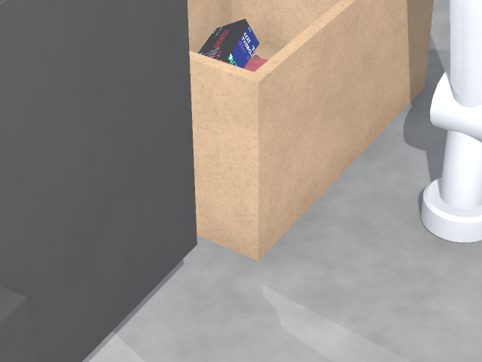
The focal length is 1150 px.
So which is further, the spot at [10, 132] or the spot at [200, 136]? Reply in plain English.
For the spot at [10, 132] versus the spot at [200, 136], the deeper object is the spot at [200, 136].
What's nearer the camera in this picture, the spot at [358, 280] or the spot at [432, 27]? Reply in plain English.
Looking at the spot at [358, 280] and the spot at [432, 27], the camera sits closer to the spot at [358, 280].
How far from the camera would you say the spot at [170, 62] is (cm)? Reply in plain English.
In camera coordinates, the spot at [170, 62] has a depth of 86.7 cm.
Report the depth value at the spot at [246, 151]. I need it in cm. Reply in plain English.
The distance from the camera to the spot at [246, 151] is 112.7 cm.
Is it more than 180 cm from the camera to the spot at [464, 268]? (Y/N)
N
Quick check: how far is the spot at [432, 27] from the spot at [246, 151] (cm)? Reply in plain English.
The straight-line distance between the spot at [432, 27] and the spot at [246, 151] is 56.4 cm.
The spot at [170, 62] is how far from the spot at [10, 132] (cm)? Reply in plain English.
The estimated distance from the spot at [170, 62] to the spot at [10, 132] is 18.1 cm.
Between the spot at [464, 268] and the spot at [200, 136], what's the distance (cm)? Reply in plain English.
As the crow flies, the spot at [464, 268] to the spot at [200, 136] is 30.6 cm.
